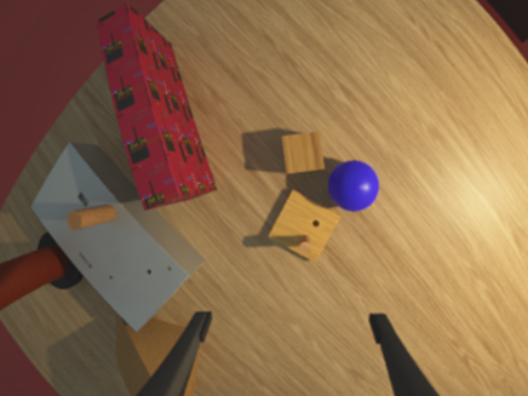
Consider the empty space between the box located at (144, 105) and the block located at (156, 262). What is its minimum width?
1.6 inches
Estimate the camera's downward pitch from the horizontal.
82°
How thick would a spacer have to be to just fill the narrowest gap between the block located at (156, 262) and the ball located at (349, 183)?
6.8 inches
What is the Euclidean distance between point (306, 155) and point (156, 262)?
7.8 inches
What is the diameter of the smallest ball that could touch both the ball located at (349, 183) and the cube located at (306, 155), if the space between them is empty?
0.4 inches
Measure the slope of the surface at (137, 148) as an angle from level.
0°
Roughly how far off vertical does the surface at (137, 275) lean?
90°
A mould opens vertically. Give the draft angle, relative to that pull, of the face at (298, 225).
90°
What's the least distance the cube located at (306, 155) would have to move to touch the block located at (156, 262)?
5.9 inches
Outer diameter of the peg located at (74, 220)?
0.8 inches
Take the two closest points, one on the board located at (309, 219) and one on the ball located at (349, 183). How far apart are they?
0.5 inches
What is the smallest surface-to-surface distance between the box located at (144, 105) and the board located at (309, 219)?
3.2 inches
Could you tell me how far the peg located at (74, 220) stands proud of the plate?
2.5 inches
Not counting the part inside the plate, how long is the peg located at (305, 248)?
1.7 inches
